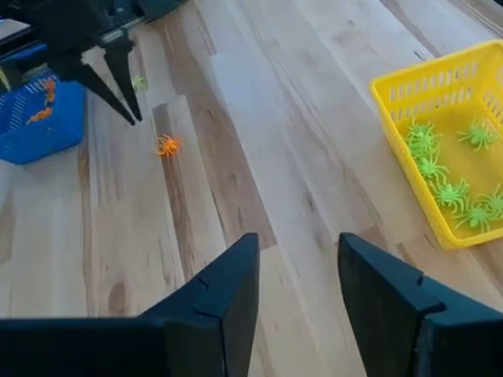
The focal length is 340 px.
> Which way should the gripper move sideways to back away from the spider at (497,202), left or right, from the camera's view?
Left
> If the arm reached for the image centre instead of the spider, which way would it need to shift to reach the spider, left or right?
Right
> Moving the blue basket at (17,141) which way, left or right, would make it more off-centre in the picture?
Left
